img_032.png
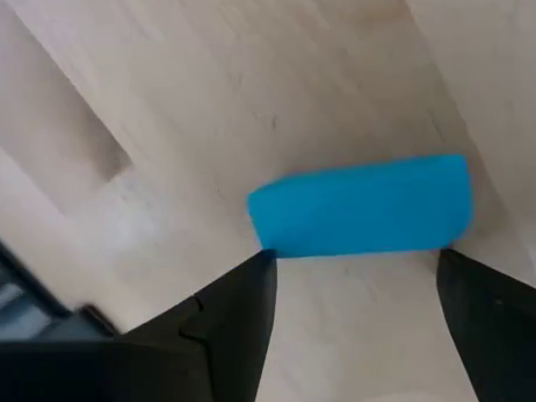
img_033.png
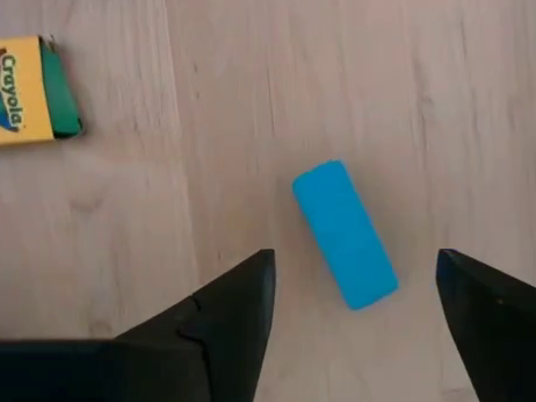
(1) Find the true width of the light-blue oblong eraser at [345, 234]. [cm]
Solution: 2.2 cm
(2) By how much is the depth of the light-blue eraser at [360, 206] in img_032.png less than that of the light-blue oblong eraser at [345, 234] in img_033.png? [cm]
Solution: 5.0 cm
